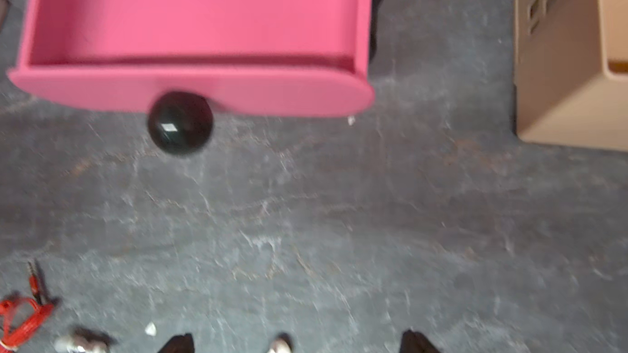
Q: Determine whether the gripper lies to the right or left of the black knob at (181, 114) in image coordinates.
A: right
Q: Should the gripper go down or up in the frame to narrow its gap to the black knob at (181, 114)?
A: up
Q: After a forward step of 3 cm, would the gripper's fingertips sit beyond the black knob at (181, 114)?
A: no
